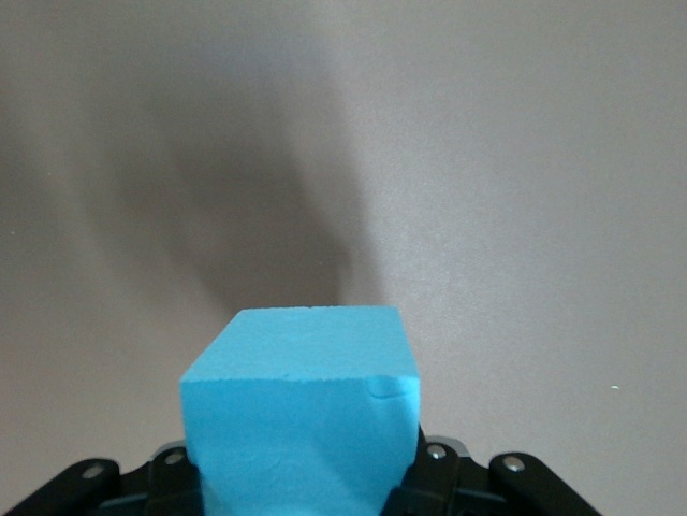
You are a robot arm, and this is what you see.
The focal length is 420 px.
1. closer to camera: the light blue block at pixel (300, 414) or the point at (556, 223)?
the light blue block at pixel (300, 414)
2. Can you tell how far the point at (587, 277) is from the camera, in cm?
23.2 cm
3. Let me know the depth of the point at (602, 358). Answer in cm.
23.9 cm
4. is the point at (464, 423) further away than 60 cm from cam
no
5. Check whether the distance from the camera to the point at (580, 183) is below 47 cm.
yes
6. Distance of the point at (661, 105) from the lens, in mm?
217 mm
